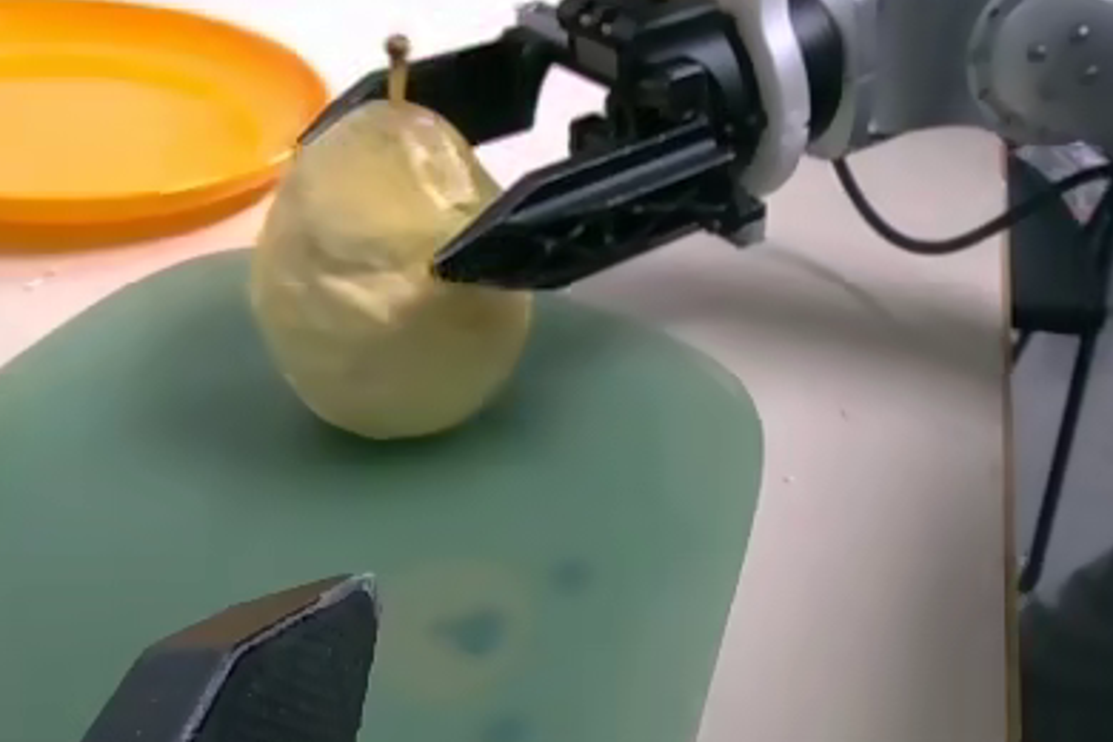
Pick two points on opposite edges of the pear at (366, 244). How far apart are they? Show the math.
Actual size ≈ 8.1 cm
Edge pixels: (303, 146), (474, 412)
Size in pixels = sqrt((474 - 303)^2 + (412 - 146)^2) = 316 px
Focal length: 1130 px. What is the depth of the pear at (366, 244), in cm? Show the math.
Depth = focal length * actual size / size in pixels = 1130 * 8.1 / 316 = 29.0 cm
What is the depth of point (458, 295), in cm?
28.8
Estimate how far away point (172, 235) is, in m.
0.38
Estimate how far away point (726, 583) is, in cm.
29.1
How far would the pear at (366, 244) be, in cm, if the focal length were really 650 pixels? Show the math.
Depth = focal length * actual size / size in pixels = 650 * 8.1 / 316 = 16.7 cm
